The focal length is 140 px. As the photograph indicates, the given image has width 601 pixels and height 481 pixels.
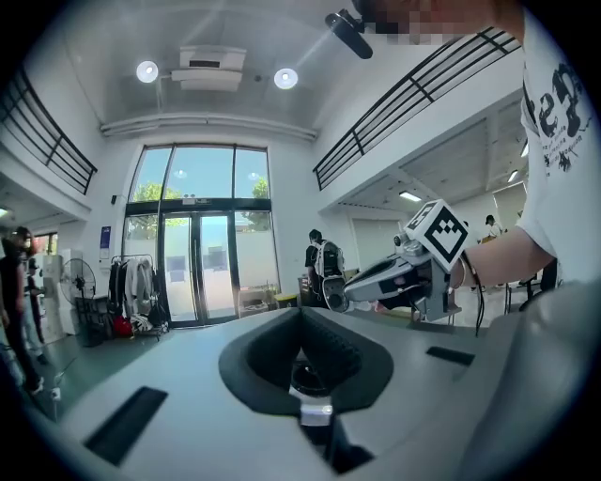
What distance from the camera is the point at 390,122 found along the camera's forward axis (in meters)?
2.138

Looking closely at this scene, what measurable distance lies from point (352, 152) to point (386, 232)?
13.513 feet

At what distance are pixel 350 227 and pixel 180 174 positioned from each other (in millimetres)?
5649

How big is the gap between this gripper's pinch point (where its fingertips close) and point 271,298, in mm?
3290

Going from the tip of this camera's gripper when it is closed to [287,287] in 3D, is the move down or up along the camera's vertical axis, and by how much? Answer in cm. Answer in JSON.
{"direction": "down", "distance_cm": 122.5}

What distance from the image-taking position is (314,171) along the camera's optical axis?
460.8cm

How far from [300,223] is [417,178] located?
361.1 centimetres

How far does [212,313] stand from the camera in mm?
2894

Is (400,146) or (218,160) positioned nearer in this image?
(400,146)

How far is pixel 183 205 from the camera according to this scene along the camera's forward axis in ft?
9.696

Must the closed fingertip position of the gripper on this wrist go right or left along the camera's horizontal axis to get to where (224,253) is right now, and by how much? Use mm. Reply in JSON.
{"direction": "left", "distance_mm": 1868}

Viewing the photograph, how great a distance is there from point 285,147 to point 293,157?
0.465 meters

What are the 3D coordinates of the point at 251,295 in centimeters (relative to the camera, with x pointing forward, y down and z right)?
(280.3, 120.0, -102.9)

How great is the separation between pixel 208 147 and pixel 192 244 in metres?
3.075

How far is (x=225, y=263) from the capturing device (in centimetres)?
324.9

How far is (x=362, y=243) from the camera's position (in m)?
5.006

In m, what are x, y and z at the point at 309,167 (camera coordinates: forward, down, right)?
(4.596, -2.460, 0.329)

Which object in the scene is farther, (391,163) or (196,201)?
(196,201)

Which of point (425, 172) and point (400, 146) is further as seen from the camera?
point (425, 172)

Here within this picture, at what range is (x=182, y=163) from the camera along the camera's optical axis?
316.8 centimetres

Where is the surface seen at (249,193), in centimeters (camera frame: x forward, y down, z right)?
(385.2, -131.8, -145.2)

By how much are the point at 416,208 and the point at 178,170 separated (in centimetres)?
958.0

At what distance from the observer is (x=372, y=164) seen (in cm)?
255.1

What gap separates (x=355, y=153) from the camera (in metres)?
3.044

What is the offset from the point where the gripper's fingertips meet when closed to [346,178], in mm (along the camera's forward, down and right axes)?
(3155, -1534, 1131)
